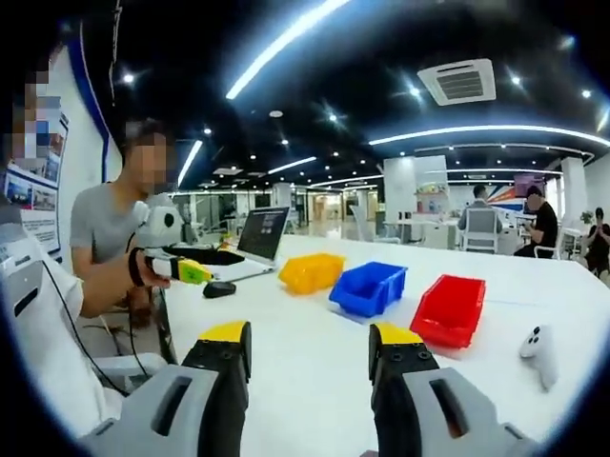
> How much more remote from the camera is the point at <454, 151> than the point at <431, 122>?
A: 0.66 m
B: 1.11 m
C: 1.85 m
B: 1.11 m
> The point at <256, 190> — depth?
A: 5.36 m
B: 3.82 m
A: 5.36 m
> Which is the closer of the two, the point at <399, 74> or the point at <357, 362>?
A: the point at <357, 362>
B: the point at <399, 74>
A: the point at <357, 362>
